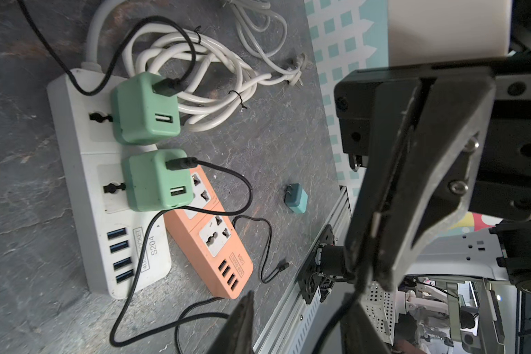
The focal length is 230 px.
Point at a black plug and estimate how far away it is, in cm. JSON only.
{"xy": [178, 163], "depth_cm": 16.1}
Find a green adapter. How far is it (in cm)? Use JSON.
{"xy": [146, 115], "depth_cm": 15.5}
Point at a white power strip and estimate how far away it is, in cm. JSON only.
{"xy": [111, 228], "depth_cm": 16.9}
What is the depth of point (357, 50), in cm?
64.9
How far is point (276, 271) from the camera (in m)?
0.397
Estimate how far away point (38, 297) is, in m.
0.155
